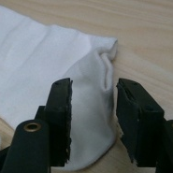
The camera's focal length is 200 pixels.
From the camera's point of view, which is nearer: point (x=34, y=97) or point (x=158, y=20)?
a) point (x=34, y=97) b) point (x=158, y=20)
a
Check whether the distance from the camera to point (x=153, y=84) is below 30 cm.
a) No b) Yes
b
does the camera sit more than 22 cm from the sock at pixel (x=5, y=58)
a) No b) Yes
a
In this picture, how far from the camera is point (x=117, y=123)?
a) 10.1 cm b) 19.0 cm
a
